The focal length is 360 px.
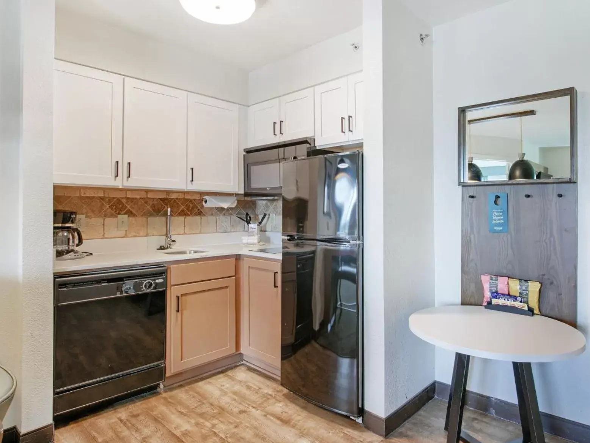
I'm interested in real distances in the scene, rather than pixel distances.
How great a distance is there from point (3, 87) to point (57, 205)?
89 centimetres

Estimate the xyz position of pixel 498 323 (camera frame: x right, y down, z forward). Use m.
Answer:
(1.00, 0.50, 1.71)

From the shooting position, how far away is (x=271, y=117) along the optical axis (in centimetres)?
315

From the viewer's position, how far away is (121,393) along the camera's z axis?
2379 mm

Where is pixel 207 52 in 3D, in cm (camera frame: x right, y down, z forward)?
(-70, -138, 295)

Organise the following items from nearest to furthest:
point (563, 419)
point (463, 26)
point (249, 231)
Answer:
point (563, 419), point (463, 26), point (249, 231)

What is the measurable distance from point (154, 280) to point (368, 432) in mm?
1606

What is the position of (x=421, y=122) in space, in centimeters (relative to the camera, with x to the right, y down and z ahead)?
(83, -65, 227)

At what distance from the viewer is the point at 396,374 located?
207cm

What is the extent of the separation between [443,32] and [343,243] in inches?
62.6

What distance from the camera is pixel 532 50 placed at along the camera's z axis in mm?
1949

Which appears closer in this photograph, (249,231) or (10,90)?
(10,90)

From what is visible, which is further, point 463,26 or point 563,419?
point 463,26

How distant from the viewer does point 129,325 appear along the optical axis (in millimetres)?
2387

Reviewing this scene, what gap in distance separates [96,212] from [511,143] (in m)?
2.89

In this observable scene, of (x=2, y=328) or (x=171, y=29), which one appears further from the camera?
(x=171, y=29)

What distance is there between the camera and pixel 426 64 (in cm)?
232

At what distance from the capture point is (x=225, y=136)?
3.24m

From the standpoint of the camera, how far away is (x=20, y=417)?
6.56 ft

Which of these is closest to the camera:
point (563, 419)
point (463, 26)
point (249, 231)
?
point (563, 419)

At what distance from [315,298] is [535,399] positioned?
1197 millimetres

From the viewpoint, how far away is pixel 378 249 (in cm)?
199

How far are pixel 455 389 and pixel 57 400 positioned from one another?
83.7 inches
